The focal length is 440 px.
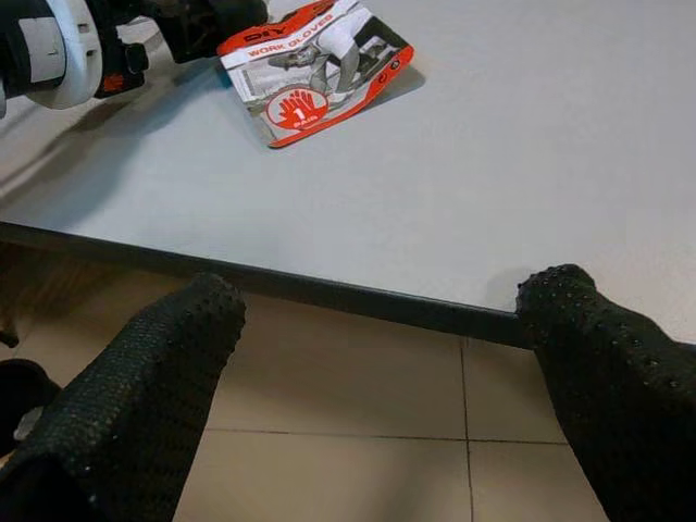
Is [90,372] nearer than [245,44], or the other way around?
[90,372]

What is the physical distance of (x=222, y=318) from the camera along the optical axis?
0.287 ft

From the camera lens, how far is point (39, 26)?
6.74 inches

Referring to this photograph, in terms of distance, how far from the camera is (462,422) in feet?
2.621

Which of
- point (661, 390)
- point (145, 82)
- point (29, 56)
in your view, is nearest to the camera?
point (661, 390)

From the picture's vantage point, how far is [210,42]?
224mm

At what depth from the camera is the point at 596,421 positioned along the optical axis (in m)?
0.071

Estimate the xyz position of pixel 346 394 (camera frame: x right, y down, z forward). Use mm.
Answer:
(-4, 283, 900)

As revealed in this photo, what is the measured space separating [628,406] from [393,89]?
14.6 centimetres

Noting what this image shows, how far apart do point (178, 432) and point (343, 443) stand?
83.6cm

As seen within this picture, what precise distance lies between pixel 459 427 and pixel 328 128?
2.456 feet

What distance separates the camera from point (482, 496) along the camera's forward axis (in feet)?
2.341

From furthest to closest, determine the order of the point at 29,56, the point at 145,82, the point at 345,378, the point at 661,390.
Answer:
the point at 345,378, the point at 145,82, the point at 29,56, the point at 661,390

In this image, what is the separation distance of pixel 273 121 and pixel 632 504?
0.545 feet

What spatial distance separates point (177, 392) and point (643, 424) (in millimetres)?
69

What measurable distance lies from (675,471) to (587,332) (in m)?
0.022

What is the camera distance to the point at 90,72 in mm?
191

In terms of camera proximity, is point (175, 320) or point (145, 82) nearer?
point (175, 320)

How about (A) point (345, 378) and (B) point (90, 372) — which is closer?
(B) point (90, 372)

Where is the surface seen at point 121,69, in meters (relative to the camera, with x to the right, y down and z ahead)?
(-0.108, -0.090, 0.206)

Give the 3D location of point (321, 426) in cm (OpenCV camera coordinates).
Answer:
(-5.4, 34.0, 87.1)

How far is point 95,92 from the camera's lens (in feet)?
0.663

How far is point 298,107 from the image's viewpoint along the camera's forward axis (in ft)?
0.599
